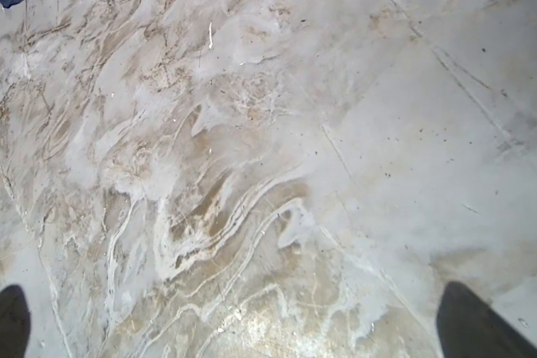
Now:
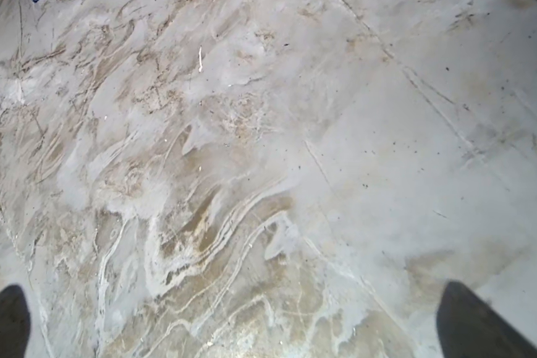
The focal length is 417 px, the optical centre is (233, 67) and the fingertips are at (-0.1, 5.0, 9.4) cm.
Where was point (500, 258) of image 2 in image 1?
out of view
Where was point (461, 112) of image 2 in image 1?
[498, 98]
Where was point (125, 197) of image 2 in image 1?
[133, 177]
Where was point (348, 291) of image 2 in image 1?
[366, 285]
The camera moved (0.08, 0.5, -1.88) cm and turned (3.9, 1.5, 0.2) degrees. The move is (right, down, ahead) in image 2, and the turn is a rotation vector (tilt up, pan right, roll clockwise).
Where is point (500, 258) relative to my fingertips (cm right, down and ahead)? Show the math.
Match in image 1: out of view, so can't triangulate
Depth ≈ 19.4 cm
Right of the camera ≈ 12.4 cm
Down from the camera ≈ 8.3 cm
Offset = (right, down, depth) - fingertips = (12.4, 8.3, 19.4) - (-0.1, 5.0, 9.4) = (12.5, 3.3, 10.0) cm
If I closed now, would that point be between the fingertips? no
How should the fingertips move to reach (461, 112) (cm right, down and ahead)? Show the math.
Match in image 1: (498, 98)
Lens distortion: small
Without the rotation = (498, 98) rotated by (-3.9, -1.5, -0.2) degrees = (485, 125)
Disparity in x = 485 - 461 = 24 px
Pixels from centre = 485 - 233 = 252 px
Depth = (focal length × move right - pixels from centre × move ahead) / disparity = (417 × 0.08 - 252 × (-1.88)) / 24 = (33.36 - (-473.76)) / 24 = 507.12 / 24 = 21.1 cm
Right of the camera ≈ 11.5 cm
Down from the camera ≈ 2.1 cm
Offset = (right, down, depth) - fingertips = (11.5, 2.1, 21.1) - (-0.1, 5.0, 9.4) = (11.6, -2.9, 11.7) cm
If I closed now, would that point be between the fingertips? no
